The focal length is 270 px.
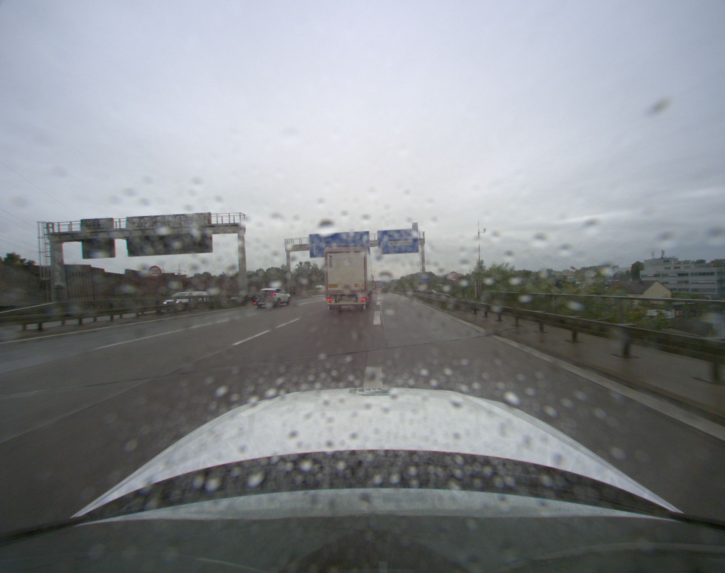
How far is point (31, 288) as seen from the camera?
2639 cm

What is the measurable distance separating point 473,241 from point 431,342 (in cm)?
1397

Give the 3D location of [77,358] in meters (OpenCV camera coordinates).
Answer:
(-6.56, 1.65, 6.15)

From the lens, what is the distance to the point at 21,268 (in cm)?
2585

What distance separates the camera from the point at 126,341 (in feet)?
27.2

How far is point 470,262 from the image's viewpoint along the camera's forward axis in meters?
19.3

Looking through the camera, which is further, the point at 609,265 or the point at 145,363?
the point at 609,265

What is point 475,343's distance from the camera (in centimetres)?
700

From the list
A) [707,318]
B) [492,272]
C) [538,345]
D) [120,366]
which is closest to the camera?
[707,318]

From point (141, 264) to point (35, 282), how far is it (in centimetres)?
2177

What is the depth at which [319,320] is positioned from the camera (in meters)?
12.5

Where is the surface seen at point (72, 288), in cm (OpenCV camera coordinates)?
(-3249, 35, 2991)

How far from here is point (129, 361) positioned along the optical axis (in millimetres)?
5815

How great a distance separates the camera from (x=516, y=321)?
914cm

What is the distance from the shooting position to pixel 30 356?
21.3 ft

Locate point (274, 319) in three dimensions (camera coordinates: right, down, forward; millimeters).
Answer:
(-4613, 1670, 13448)

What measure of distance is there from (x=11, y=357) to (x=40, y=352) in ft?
1.80

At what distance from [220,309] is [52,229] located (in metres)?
22.8

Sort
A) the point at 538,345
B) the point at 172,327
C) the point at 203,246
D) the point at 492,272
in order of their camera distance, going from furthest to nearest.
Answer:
1. the point at 203,246
2. the point at 492,272
3. the point at 172,327
4. the point at 538,345

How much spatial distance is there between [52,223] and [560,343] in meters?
42.5

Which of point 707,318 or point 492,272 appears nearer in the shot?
point 707,318

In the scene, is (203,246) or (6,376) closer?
(6,376)

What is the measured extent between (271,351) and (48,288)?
121 feet
